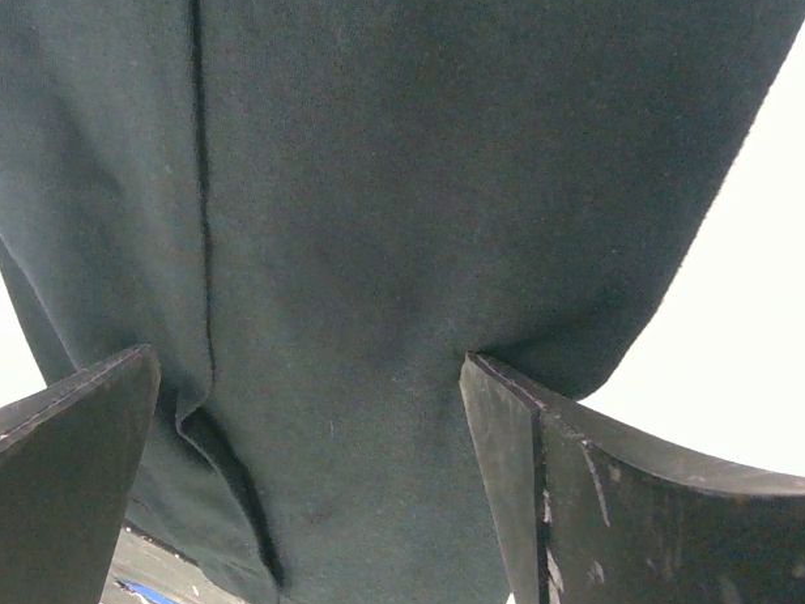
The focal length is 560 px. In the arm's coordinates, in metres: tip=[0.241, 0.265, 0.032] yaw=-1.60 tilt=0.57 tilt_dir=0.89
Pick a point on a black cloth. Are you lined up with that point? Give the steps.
Black cloth: pixel (378, 179)
Spot straight below the gripper: (333, 339)
Gap right in the image: about 0.012 m
Gap up in the image: about 0.048 m
Image right, in the arm's axes = (cos(yaw), sin(yaw)) = (cos(-1.60), sin(-1.60)) = (-0.029, -1.000)
Image up, in the arm's axes = (-sin(yaw), cos(yaw)) = (1.000, -0.029)
Move = gap right * image right + gap up * image up = 0.012 * (-0.029, -1.000) + 0.048 * (1.000, -0.029) = (0.048, -0.013) m
Goal = tip + move = (0.241, 0.265) + (0.048, -0.013) = (0.289, 0.252) m
Distance to move = sqrt(0.048^2 + (-0.013)^2) = 0.050 m
Lined up (within 0.02 m)? 0.050 >= 0.02, so no
